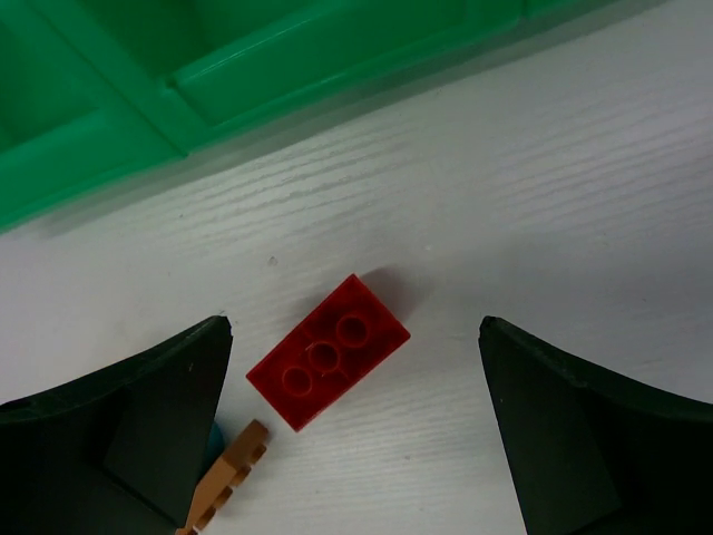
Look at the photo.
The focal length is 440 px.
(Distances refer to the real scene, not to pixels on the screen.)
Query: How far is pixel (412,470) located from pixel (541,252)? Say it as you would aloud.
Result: Four inches.
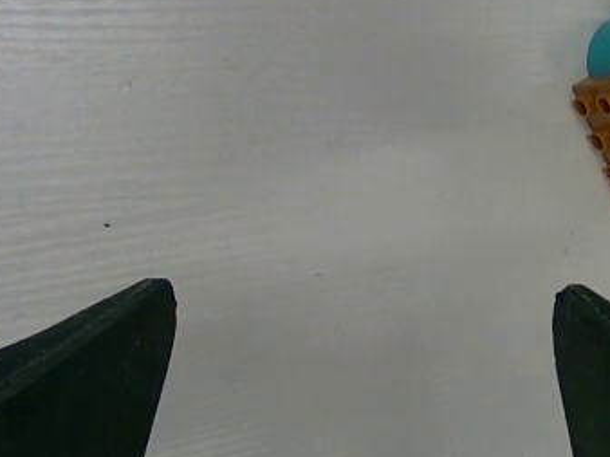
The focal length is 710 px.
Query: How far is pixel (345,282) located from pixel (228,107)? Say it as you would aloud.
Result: Three inches.
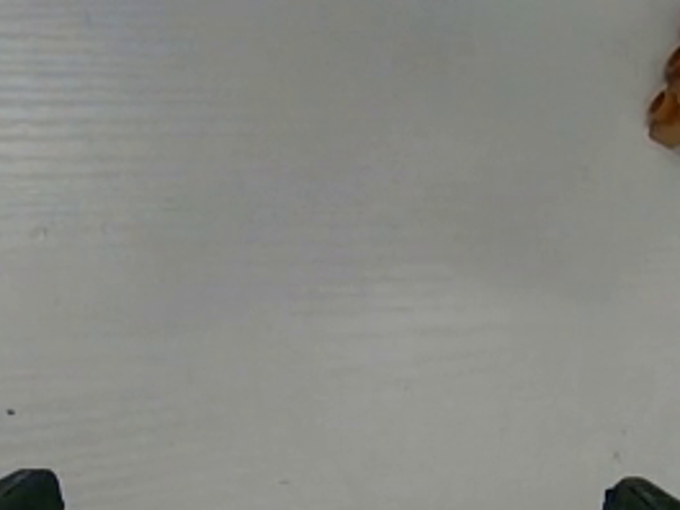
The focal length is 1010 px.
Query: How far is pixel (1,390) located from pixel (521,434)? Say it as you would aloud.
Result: Six inches.
